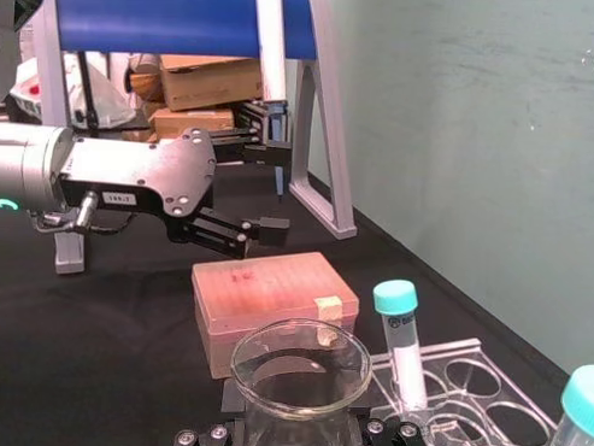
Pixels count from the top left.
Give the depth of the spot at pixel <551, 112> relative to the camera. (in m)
0.777

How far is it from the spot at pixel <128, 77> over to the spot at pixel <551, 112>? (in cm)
209.3

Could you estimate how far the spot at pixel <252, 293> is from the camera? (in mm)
358

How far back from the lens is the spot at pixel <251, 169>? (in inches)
30.5

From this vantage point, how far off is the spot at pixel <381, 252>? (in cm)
55.0

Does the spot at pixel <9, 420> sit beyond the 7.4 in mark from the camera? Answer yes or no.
yes

